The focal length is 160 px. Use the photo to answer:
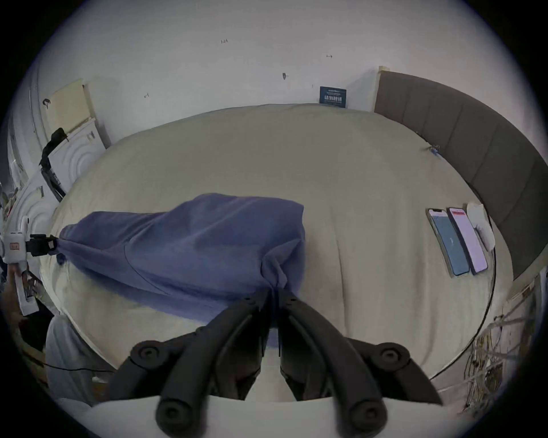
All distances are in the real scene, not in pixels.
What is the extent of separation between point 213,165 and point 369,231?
324 mm

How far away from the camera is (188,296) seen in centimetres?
14.7

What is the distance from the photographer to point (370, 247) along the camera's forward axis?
0.190 meters

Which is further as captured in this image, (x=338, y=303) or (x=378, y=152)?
(x=378, y=152)

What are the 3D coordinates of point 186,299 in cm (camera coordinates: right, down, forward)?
(-9.6, 8.8, 14.7)

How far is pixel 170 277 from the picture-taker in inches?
6.01

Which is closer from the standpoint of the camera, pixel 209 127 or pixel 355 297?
pixel 355 297

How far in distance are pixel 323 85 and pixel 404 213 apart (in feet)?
3.179

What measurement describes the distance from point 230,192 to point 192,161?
0.177 metres

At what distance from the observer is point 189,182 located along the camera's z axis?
0.294 metres

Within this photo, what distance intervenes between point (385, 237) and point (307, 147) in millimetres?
266

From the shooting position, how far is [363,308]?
0.473 feet

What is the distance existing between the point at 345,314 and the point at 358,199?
178mm

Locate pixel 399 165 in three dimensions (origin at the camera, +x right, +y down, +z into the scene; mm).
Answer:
(301, -129, 301)

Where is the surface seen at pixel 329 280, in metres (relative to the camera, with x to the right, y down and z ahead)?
(0.064, 0.069, 0.170)

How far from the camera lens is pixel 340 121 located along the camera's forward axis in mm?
513

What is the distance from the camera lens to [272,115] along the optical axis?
1.903 feet

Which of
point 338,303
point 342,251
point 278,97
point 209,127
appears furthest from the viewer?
point 278,97

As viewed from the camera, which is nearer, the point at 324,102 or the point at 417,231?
the point at 417,231

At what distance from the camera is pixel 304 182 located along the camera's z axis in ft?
0.898

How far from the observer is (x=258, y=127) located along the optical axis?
47.2 cm

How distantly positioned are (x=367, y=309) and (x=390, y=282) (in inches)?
1.88

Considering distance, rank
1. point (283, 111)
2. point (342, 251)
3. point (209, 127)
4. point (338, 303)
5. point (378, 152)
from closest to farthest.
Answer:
point (338, 303)
point (342, 251)
point (378, 152)
point (209, 127)
point (283, 111)
